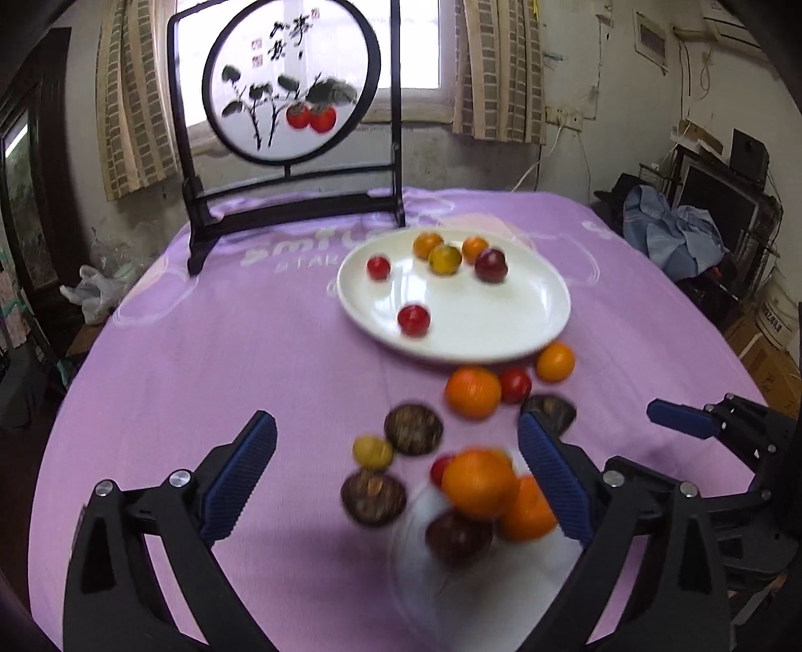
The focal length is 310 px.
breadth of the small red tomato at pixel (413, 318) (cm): 3.0
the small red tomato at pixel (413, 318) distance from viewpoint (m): 0.277
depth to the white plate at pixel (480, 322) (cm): 31.1
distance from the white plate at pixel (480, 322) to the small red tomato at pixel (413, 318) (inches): 3.1
